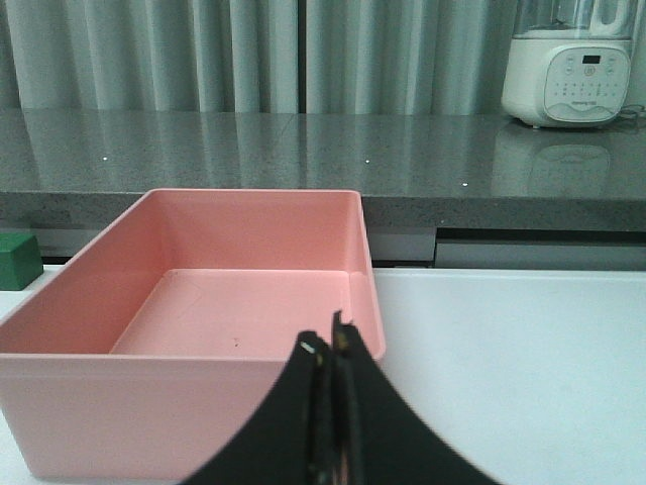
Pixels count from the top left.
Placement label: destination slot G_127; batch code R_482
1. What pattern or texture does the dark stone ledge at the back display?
Glossy with fine speckles
2. whats closer to the camera the spot at (x=213, y=17) or the white appliance at (x=572, y=63)
white appliance at (x=572, y=63)
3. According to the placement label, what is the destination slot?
G_127
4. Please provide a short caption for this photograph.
Empty pink bin before a gripper
5. how much further back is the spot at (x=121, y=291) compared to the spot at (x=297, y=399)
In centimetres, please. Round it. Just the number.
40
6. What's the depth to the spot at (x=283, y=106)? In centimetres, please. Round it. Just the number.
117
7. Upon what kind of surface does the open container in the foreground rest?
It rests on a smooth, white tabletop.
